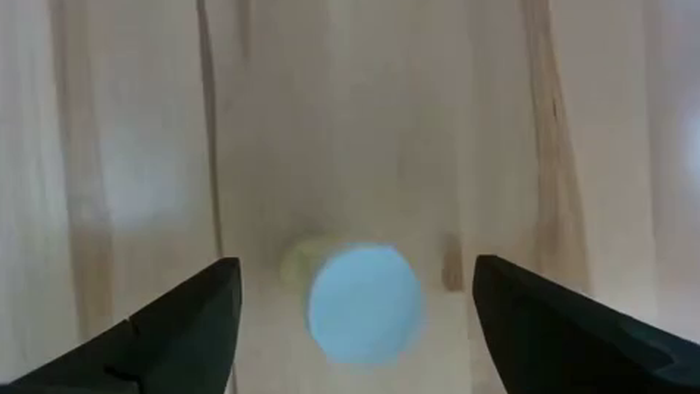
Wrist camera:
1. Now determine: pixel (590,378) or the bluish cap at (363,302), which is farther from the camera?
I'd go with the bluish cap at (363,302).
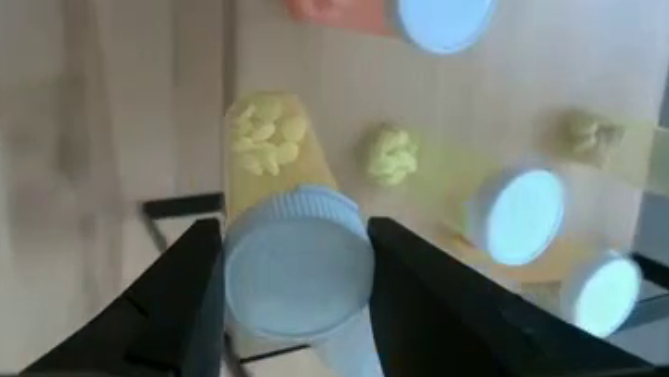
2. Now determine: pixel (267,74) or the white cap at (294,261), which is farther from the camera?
I'd go with pixel (267,74).
